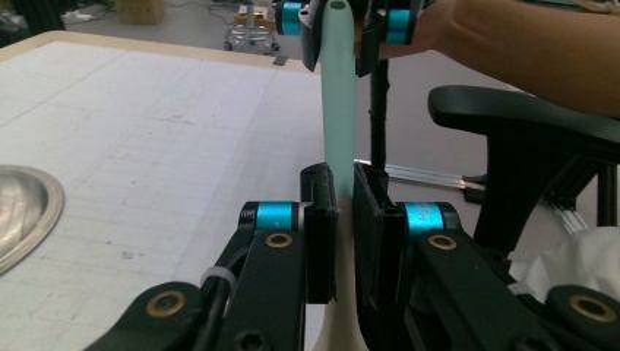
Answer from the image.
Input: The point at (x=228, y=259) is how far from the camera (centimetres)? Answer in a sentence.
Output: The z-distance from the camera to the point at (x=228, y=259) is 7.0 centimetres.
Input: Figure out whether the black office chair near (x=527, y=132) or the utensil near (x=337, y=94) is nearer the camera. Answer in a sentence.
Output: When the utensil near (x=337, y=94) and the black office chair near (x=527, y=132) are compared by distance to the camera, the closer is the utensil.
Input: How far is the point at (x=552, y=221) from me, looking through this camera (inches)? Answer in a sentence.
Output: Seen from the camera, the point at (x=552, y=221) lies at a depth of 51.6 inches.
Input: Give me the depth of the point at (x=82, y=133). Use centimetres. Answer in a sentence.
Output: Seen from the camera, the point at (x=82, y=133) lies at a depth of 33.9 centimetres.
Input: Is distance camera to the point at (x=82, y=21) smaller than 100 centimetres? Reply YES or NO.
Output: NO.
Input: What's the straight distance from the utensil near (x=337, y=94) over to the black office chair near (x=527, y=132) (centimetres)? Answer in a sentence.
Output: The segment joining the utensil near (x=337, y=94) and the black office chair near (x=527, y=132) has a length of 33.7 centimetres.
